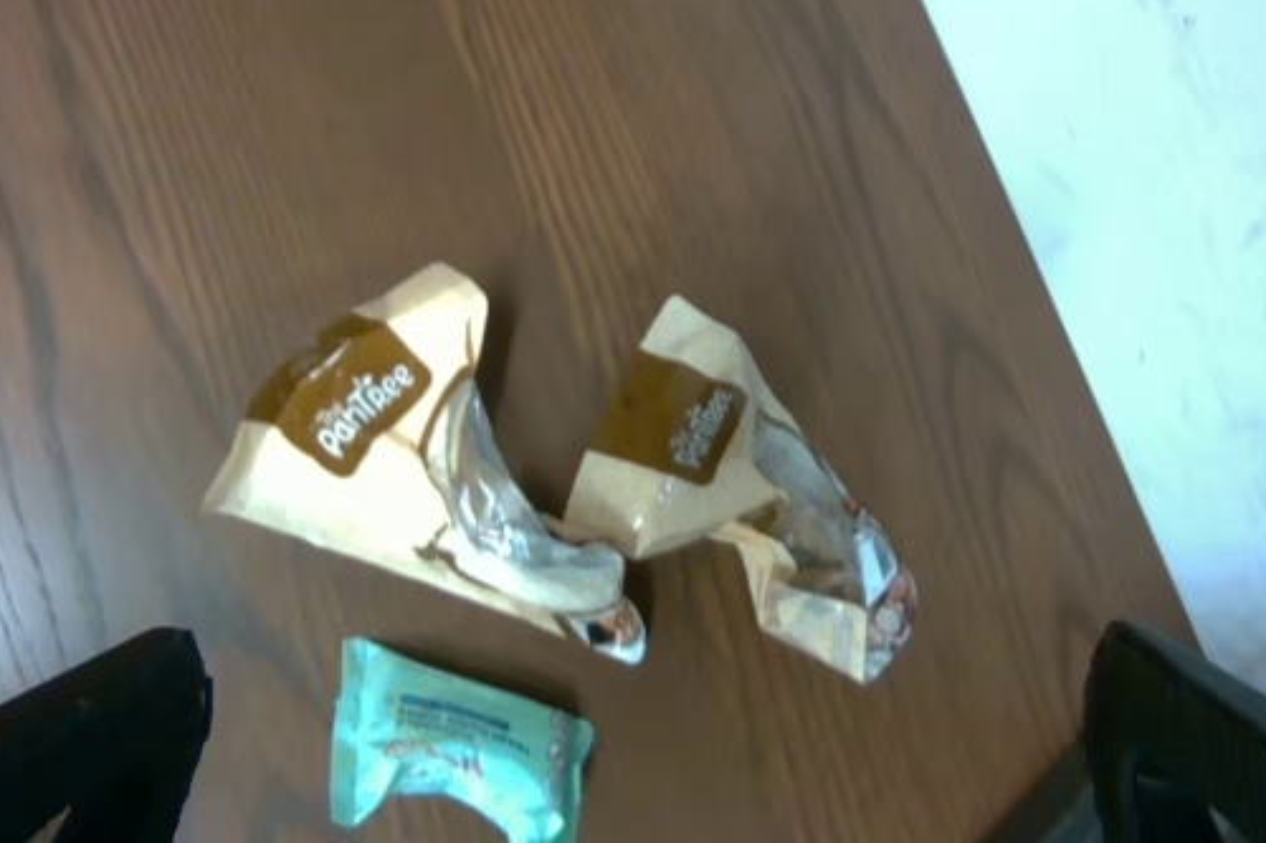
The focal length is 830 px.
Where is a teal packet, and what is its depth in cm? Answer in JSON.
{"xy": [434, 737], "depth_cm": 33.3}
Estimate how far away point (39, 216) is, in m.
0.37
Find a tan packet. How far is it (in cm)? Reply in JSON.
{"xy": [700, 467], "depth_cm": 40.3}
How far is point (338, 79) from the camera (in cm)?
42.7
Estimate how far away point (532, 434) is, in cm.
42.8
